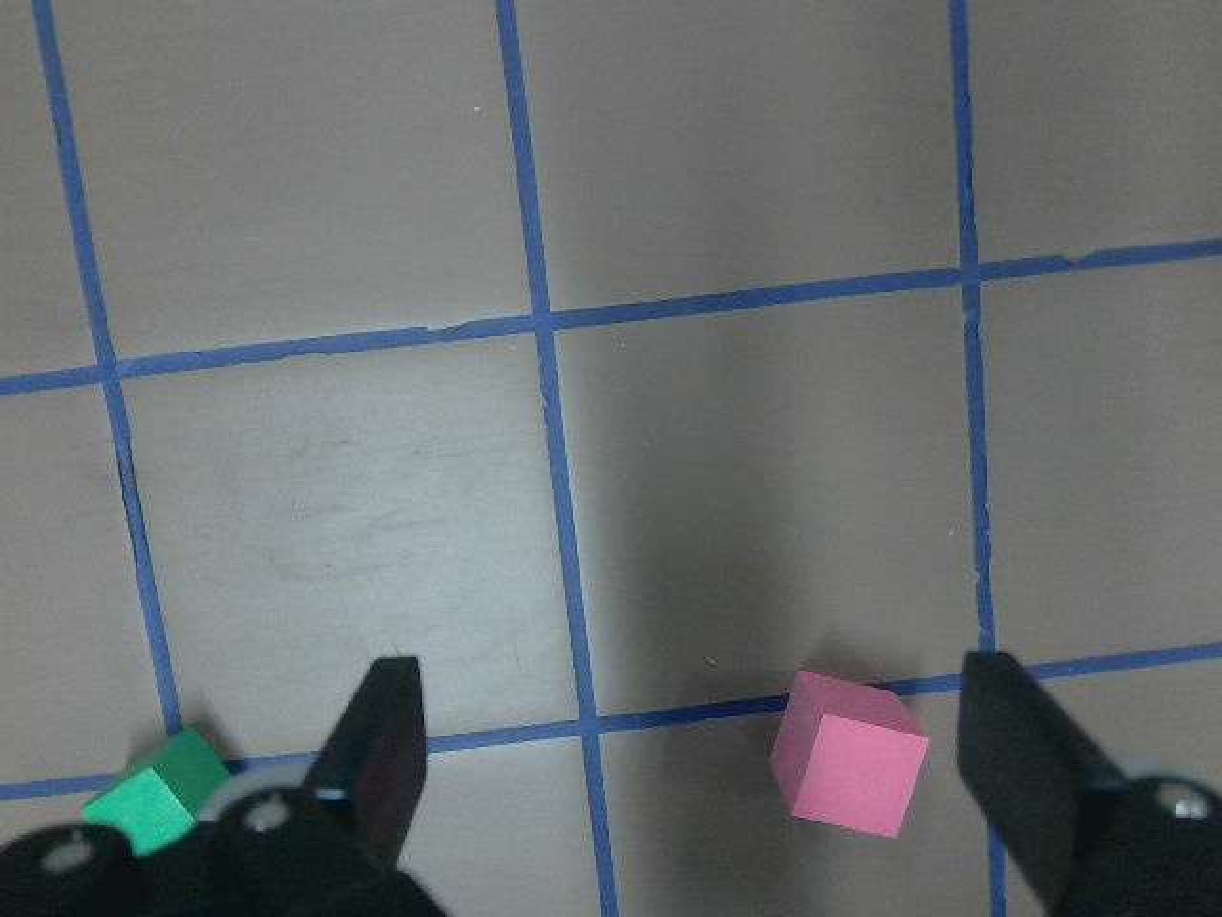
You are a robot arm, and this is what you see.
Explaining to a person looking back at the camera: is the pink cube at (850, 746) on their right or left relative to the green cube at (155, 801)? left
If the gripper were lined up over the pink cube at (850, 746) but meant to reach the green cube at (155, 801), which way should it shift in the image, left or right? left
